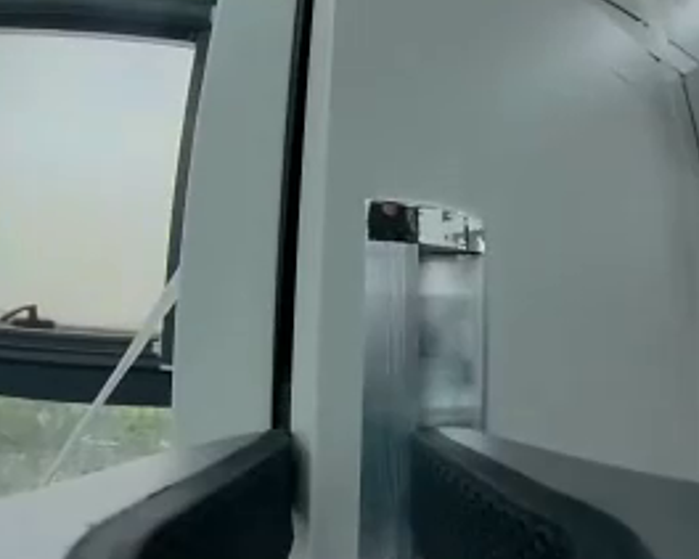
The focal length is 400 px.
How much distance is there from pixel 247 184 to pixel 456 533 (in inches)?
4.31

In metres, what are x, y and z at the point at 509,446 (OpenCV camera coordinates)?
(0.036, 0.038, 0.086)

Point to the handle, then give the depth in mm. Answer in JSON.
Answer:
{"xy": [419, 358], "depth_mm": 112}

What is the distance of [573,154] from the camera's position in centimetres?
15.0

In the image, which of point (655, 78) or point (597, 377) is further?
point (655, 78)

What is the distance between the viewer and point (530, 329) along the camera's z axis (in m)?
0.14

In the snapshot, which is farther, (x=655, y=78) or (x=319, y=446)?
(x=655, y=78)

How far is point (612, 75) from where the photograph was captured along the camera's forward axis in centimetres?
17.3

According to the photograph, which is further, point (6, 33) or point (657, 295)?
point (6, 33)

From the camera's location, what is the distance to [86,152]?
0.80 meters

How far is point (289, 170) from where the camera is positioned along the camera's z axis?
0.436 ft

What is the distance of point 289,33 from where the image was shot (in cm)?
12.9

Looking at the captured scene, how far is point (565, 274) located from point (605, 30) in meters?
0.15

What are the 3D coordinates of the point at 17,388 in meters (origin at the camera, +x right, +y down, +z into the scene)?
(-0.625, 0.221, 0.623)

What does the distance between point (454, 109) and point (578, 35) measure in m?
0.11

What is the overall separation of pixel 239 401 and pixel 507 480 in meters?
0.07

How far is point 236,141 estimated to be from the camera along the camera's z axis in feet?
0.39

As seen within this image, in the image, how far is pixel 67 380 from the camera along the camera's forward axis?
0.67 meters
